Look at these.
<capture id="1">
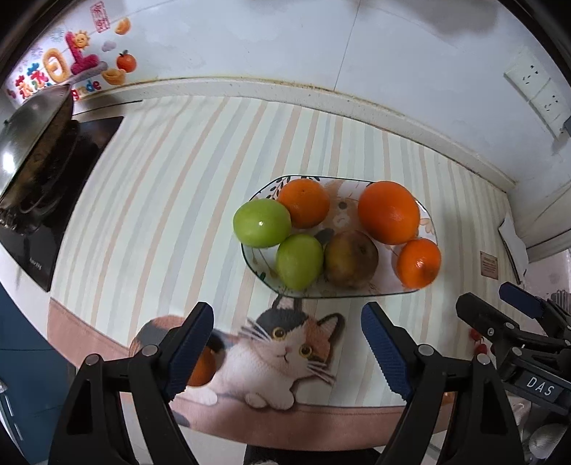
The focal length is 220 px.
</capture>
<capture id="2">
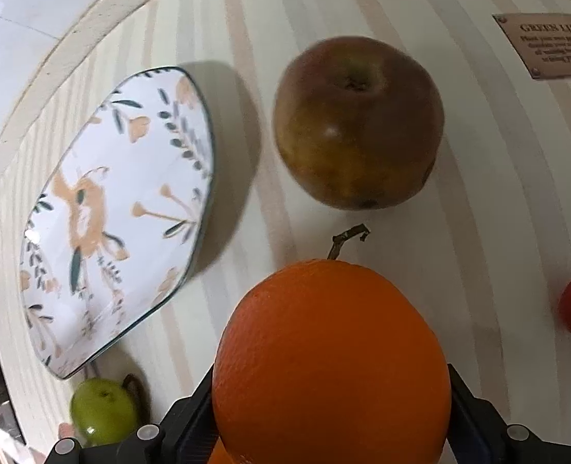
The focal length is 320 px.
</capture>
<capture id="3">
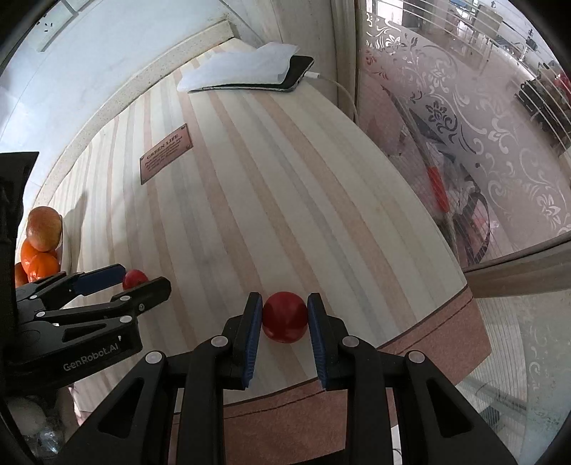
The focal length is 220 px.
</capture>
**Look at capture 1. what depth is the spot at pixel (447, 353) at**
243 mm from the camera.

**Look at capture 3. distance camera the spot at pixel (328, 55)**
It's about 253 mm away.

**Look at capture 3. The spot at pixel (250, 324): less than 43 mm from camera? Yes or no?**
no

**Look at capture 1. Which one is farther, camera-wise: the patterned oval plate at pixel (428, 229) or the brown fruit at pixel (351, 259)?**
The patterned oval plate, by depth.

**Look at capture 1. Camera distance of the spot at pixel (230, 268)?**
Estimated at 268 mm.

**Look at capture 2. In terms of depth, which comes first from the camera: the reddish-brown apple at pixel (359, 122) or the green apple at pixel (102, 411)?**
That's the reddish-brown apple.

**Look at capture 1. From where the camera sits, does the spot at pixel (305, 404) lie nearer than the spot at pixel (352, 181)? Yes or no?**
yes

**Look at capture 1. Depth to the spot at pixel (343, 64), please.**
The spot at pixel (343, 64) sits about 281 mm away.

